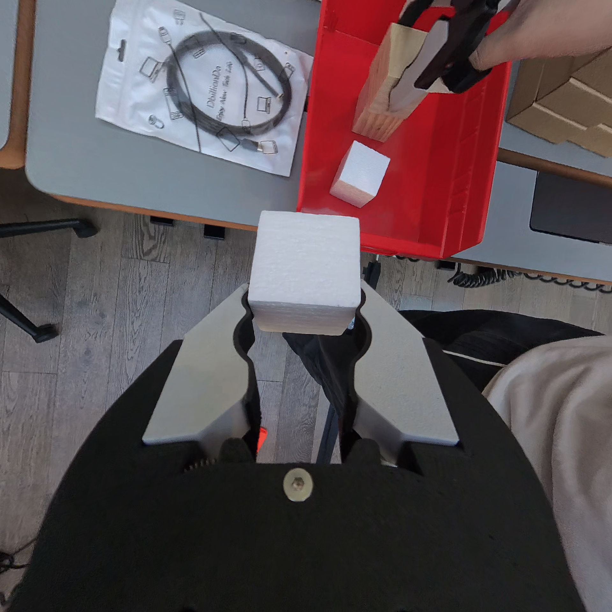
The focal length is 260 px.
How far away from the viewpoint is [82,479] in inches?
2.16

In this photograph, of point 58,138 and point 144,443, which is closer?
point 144,443

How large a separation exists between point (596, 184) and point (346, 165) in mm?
510

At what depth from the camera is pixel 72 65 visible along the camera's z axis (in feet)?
0.937

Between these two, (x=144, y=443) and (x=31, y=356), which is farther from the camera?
(x=31, y=356)

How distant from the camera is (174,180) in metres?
0.313

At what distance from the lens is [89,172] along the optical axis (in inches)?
11.61

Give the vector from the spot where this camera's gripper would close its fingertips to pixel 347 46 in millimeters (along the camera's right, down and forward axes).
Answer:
(56, -331, 190)

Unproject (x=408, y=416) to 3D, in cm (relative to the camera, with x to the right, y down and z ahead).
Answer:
(2.6, 2.9, 6.6)

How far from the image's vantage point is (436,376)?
77 mm

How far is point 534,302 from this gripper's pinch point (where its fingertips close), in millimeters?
1657

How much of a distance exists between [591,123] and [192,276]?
3.522 feet

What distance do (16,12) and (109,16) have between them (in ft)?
0.276

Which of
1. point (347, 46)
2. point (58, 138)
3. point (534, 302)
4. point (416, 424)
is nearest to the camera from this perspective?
point (416, 424)

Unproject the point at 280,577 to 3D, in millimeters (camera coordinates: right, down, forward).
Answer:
(-4, 42, 40)

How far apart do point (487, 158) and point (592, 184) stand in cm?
36.5

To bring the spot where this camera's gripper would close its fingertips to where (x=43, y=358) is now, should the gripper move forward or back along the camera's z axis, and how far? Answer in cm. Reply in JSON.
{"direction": "forward", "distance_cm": 76.7}

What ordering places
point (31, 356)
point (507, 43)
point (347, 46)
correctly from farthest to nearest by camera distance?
point (31, 356), point (347, 46), point (507, 43)

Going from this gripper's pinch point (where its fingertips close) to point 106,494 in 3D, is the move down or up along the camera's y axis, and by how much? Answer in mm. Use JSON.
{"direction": "down", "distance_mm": 53}

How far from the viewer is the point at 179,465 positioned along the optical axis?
57 mm

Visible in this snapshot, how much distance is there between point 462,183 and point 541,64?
235 mm

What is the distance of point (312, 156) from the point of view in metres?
0.343

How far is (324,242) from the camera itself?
4.75 inches

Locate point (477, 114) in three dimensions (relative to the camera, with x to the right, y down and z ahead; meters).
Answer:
(0.206, -0.230, 0.308)

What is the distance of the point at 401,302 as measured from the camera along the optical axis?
1183 millimetres

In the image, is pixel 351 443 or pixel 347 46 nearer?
pixel 351 443
